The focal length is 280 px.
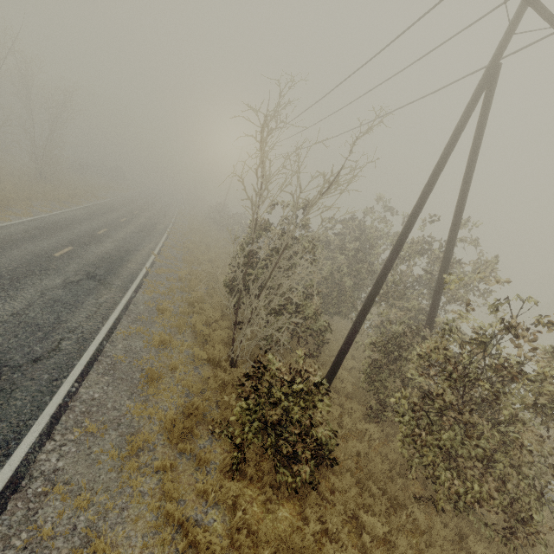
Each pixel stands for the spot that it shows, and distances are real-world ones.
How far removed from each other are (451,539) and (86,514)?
23.6ft

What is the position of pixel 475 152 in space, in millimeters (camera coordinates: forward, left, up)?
(7316, -5247, 3281)

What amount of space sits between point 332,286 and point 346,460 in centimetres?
862

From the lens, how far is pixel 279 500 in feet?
19.4

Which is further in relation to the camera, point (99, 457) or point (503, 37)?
point (503, 37)

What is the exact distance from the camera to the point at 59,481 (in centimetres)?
481

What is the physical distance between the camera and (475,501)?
202 inches

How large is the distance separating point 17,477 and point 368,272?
12.6 m

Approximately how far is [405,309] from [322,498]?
747 centimetres

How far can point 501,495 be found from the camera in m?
5.36

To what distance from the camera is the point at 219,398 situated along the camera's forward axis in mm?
7684

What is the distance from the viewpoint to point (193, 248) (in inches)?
876

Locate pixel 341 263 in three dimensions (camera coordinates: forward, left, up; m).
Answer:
(14.11, -3.28, 0.68)

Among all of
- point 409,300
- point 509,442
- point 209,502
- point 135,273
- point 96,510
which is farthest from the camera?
point 135,273

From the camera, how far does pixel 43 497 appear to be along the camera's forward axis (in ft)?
14.9

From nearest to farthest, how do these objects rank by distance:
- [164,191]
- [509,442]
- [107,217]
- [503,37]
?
[509,442], [503,37], [107,217], [164,191]

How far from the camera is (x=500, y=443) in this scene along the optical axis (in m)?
5.66

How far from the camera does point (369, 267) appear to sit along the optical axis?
12844 mm

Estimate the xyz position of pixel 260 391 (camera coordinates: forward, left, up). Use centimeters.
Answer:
(640, 37, -265)

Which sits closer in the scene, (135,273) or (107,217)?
(135,273)

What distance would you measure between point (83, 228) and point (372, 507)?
67.4ft

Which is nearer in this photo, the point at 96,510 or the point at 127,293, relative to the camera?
the point at 96,510

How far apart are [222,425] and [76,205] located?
26.3 metres
